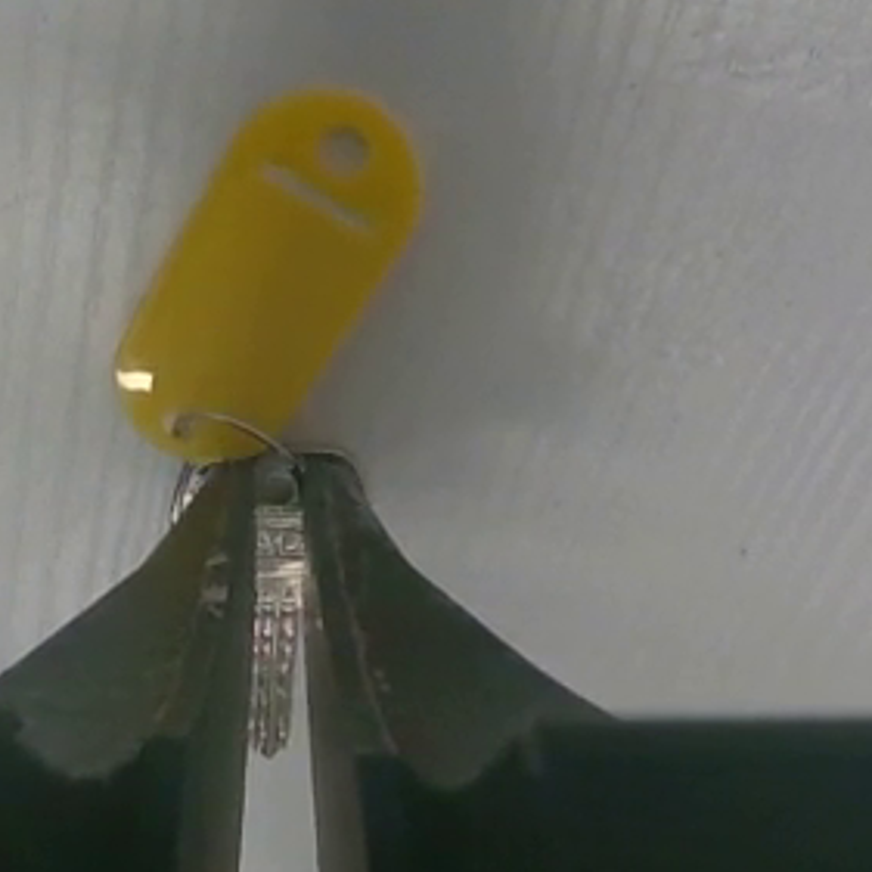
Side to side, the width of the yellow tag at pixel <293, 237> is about 0.023 m.
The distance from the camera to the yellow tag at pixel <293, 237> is 0.139 m.
